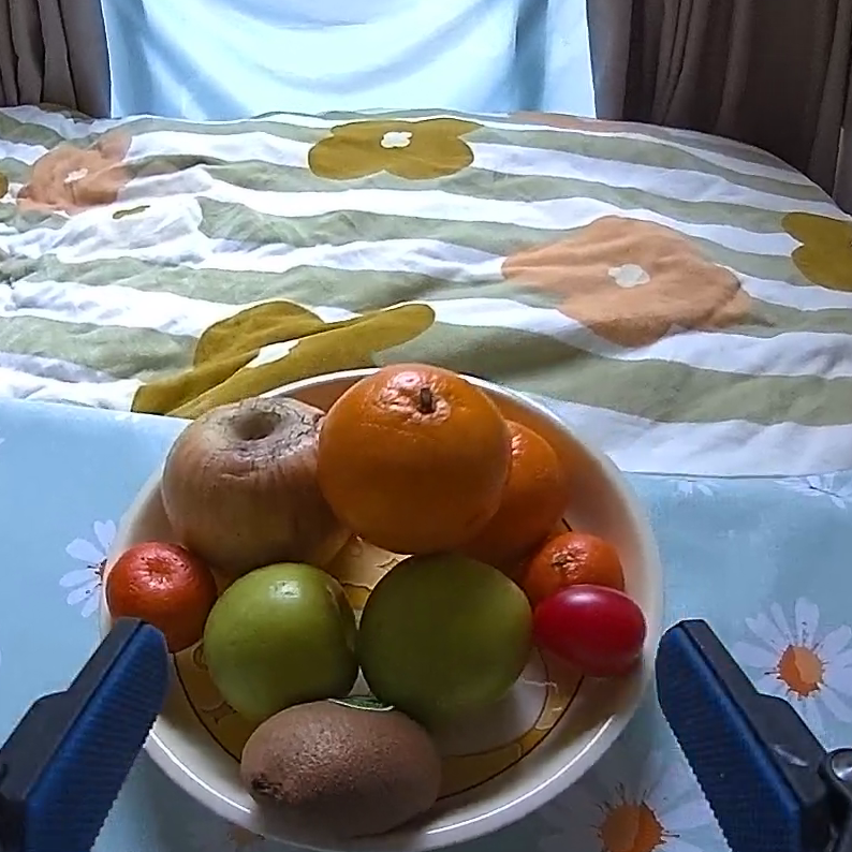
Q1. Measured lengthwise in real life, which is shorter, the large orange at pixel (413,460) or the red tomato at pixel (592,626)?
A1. the red tomato

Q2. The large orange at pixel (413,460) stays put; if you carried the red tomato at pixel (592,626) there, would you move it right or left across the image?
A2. left

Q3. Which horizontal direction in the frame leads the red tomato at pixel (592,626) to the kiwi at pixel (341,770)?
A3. left

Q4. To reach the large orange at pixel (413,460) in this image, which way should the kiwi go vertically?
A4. up

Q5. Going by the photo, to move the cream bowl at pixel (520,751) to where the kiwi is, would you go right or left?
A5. left

